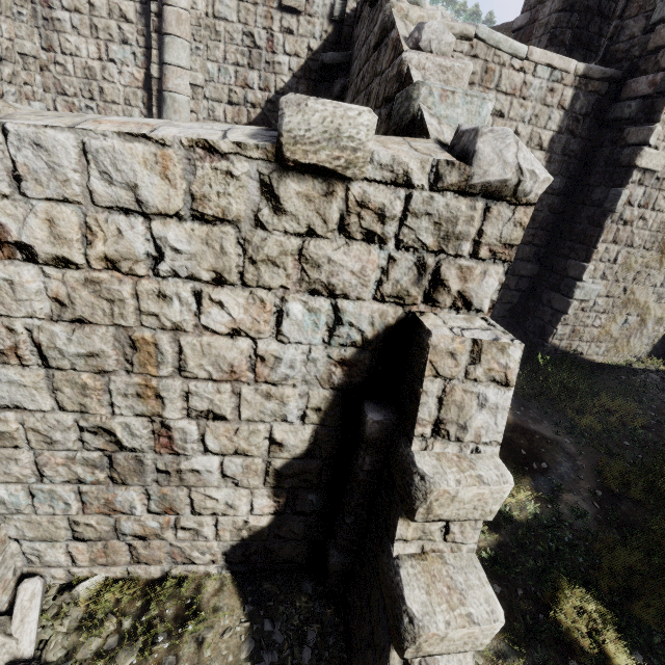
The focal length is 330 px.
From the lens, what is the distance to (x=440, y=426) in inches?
107

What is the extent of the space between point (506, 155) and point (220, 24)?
34.9ft

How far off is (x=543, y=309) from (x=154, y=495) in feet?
31.1

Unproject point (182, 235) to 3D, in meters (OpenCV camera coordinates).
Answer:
(-1.14, -0.74, 2.53)

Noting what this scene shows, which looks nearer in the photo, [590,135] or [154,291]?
[154,291]

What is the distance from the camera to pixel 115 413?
316cm

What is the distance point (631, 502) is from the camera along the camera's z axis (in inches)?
230

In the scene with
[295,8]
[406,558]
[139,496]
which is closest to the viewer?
[406,558]

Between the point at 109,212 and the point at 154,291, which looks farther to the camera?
the point at 154,291

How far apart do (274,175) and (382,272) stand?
3.70 ft

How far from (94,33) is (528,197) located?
12.3 meters

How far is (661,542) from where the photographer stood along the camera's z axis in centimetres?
520

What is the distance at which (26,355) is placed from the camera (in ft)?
9.27

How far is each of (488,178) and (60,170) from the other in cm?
304

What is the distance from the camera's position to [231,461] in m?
3.57

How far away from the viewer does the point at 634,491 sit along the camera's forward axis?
19.1 ft

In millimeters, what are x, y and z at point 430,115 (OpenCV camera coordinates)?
(967, -2134, 3275)

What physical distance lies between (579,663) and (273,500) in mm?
4177

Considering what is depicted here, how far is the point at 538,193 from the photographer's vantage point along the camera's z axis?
104 inches

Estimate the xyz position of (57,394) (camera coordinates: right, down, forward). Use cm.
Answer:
(-249, 56, 301)

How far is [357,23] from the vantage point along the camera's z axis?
8055 millimetres

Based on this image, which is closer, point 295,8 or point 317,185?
point 317,185

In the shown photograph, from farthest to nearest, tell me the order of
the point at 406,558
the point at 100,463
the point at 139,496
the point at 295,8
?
the point at 295,8 > the point at 139,496 > the point at 100,463 > the point at 406,558
